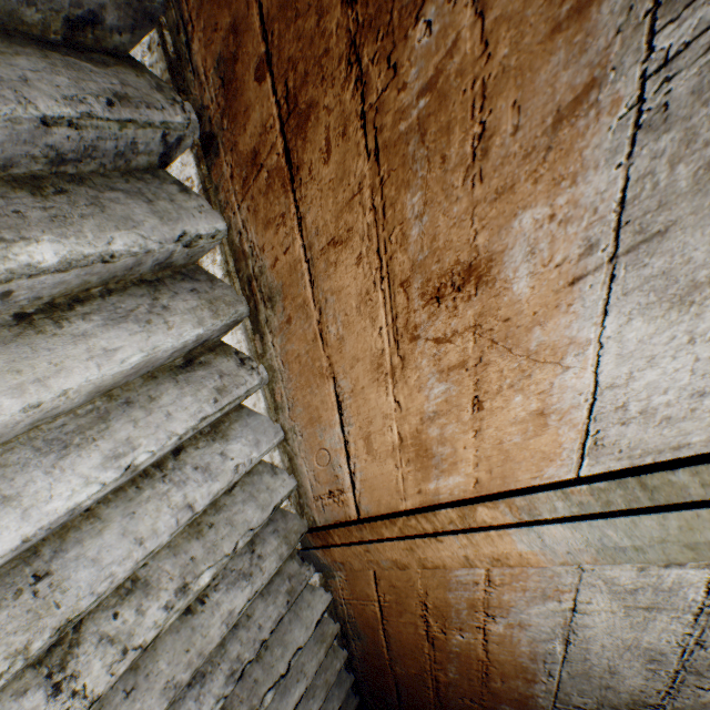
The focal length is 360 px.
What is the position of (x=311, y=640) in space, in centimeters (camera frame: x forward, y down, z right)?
(210, 169, -26)

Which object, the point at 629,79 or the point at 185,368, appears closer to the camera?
the point at 629,79

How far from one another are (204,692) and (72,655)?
0.69 metres

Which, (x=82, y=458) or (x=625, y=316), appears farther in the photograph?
(x=82, y=458)

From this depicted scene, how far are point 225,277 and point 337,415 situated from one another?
679mm

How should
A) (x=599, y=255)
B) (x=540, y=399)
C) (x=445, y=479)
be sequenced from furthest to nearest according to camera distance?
(x=445, y=479)
(x=540, y=399)
(x=599, y=255)

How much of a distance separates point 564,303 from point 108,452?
1.29 m

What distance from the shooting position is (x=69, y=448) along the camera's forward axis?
1000mm

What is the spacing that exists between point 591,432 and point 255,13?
1344mm

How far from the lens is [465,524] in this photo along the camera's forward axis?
121cm

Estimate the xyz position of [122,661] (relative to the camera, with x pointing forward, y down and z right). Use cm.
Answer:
(114, 98, -74)

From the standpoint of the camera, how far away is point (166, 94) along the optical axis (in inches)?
42.3

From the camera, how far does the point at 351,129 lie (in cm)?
89

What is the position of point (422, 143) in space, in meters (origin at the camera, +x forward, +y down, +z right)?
(0.81, -0.48, 0.15)

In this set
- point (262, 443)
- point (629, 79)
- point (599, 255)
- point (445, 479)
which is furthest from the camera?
point (262, 443)

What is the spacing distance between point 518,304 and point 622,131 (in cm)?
36

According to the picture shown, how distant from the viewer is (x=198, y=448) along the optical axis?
4.51 ft

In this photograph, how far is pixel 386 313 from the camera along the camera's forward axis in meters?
1.06

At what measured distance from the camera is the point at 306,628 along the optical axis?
76.8 inches

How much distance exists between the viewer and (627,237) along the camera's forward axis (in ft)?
2.27

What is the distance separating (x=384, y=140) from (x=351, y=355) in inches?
25.0

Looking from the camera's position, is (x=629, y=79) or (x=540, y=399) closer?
(x=629, y=79)

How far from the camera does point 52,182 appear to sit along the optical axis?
36.8 inches
